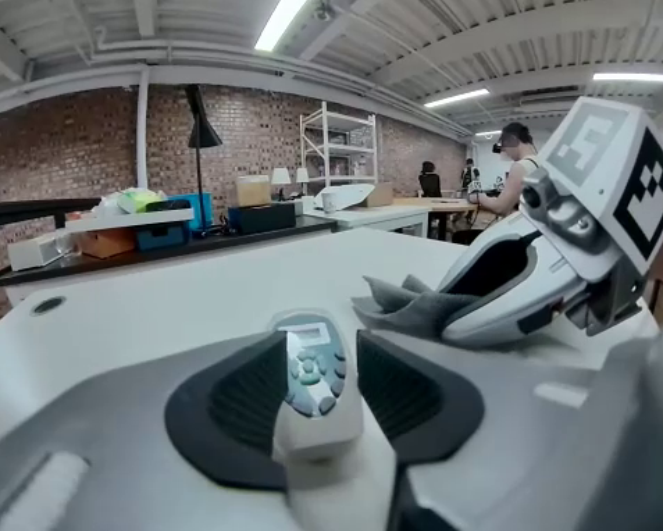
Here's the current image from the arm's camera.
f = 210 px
> Estimate how far from the lens pixel [217, 85] is. (in centimeters) Spell it out.
one hundred ninety-two centimetres
> Which object has the greater depth, pixel [420, 149] or pixel [277, 103]?
pixel [420, 149]
> Guess how far pixel [302, 120] is from the lens. (in centimeters) Spell it out.
two hundred sixty-four centimetres
> Using depth, how far is pixel [302, 120] from pixel [277, 103]? (in centimeters) Spell it out.
forty-five centimetres
> What distance separates pixel [285, 107] from the camera? (in centimeters) Spell it out.
two hundred fifty-one centimetres
> Let me check the distance from pixel [285, 107] to pixel [420, 149]. (in centimeters) Spell it out.
three hundred forty centimetres
